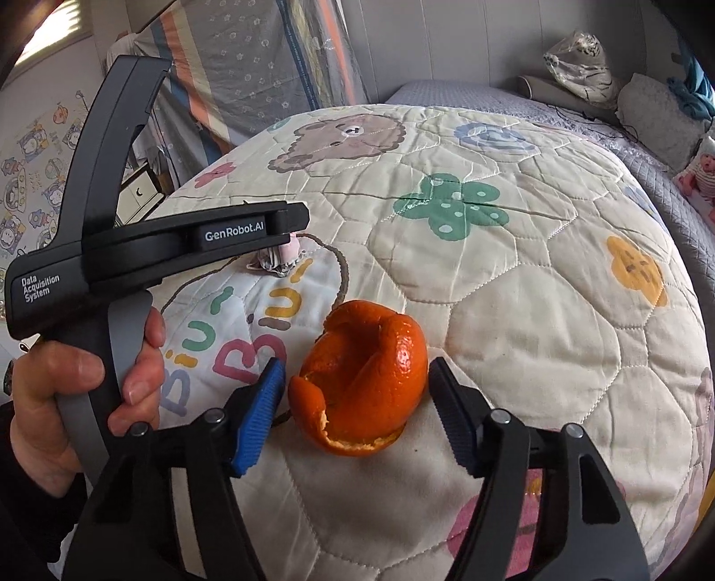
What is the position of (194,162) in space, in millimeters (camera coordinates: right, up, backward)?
(-1269, 998, -1686)

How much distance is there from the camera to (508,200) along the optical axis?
199mm

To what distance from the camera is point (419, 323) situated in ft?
0.47

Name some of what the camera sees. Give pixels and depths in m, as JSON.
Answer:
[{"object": "empty orange peel", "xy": [362, 380], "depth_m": 0.092}, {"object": "wrapper", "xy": [279, 259], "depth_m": 0.183}, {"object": "quilt", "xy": [514, 313], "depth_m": 0.132}]

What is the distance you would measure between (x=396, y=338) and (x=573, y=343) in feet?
0.34

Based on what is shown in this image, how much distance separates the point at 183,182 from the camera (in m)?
1.86

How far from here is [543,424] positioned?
0.09 m

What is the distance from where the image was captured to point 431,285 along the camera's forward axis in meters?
0.16

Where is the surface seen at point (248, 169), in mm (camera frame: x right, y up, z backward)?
(-155, 173, -343)

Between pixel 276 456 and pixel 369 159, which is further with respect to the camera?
pixel 369 159

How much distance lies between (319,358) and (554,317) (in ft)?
0.41

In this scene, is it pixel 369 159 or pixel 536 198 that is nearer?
pixel 536 198

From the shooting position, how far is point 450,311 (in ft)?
0.47

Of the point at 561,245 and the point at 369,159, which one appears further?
the point at 369,159

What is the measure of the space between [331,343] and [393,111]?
466 millimetres

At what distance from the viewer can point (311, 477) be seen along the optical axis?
96 mm

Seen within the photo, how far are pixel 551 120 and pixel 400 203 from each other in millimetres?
1091

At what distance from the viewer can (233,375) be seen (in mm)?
135
